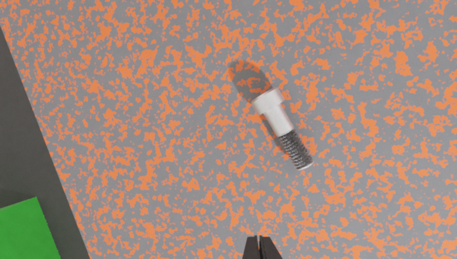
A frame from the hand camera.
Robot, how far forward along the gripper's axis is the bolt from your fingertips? 11.6 centimetres.
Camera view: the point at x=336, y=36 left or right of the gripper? Right.
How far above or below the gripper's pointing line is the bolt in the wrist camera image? 1.0 centimetres up.
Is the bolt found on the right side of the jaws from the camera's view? Yes.
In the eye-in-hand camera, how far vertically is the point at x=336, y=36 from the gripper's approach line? 7.7 centimetres up.
